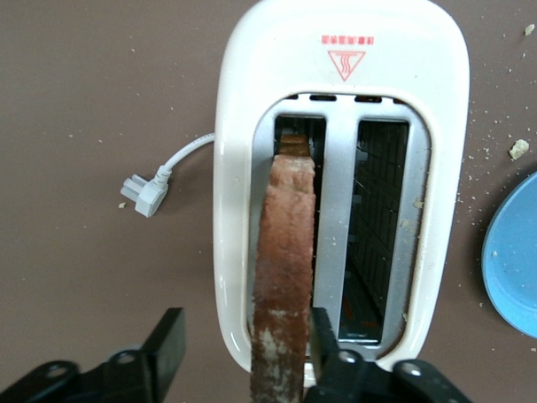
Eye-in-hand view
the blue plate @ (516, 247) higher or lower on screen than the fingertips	higher
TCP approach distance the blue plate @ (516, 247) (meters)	0.18
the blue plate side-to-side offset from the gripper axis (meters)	right 0.26
